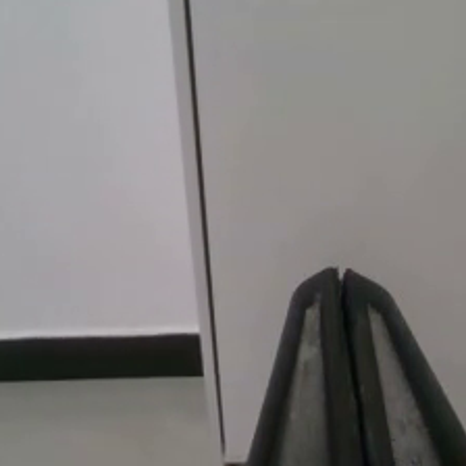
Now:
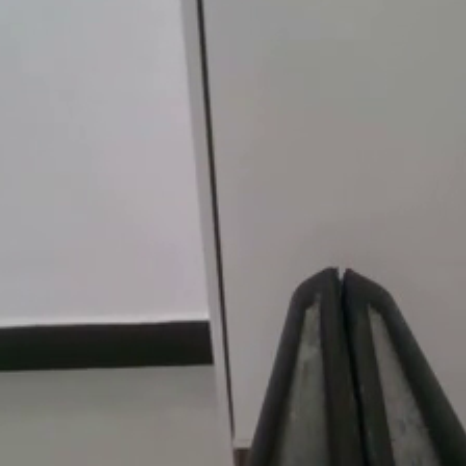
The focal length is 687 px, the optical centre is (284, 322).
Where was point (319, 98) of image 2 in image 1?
[305, 134]
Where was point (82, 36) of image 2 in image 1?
[78, 60]
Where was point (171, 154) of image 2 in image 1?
[165, 174]
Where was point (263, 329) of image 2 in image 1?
[252, 350]
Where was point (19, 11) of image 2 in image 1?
[18, 36]
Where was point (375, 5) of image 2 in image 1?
[358, 48]
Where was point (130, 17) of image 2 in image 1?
[125, 43]
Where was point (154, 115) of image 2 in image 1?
[149, 136]
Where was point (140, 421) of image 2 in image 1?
[133, 432]
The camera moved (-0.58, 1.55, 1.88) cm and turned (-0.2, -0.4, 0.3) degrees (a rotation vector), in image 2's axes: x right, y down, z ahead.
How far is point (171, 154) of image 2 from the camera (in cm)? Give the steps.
Match in image 1: (165, 174)
Lens distortion: small
With the camera's turn undone = (165, 174) rotated by (0.2, 0.4, -0.3) degrees = (169, 172)
Disparity in y = 172 - 154 = 18 px
Pixels from centre = 172 - 322 = -150 px
Depth = (focal length * move down - pixels from centre * move ahead) / disparity = (687 * 1.55 - (-150) * 1.88) / 18 = (1064.85 - (-282)) / 18 = 1346.85 / 18 = 74.8 cm
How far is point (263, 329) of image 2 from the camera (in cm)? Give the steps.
Match in image 1: (252, 350)
Lens distortion: small
With the camera's turn undone = (252, 350) rotated by (0.2, 0.4, -0.3) degrees = (257, 348)
Disparity in y = 348 - 329 = 19 px
Pixels from centre = 348 - 322 = 26 px
Depth = (focal length * move down - pixels from centre * move ahead) / disparity = (687 * 1.55 - 26 * 1.88) / 19 = (1064.85 - 48.88) / 19 = 1015.97 / 19 = 53.5 cm
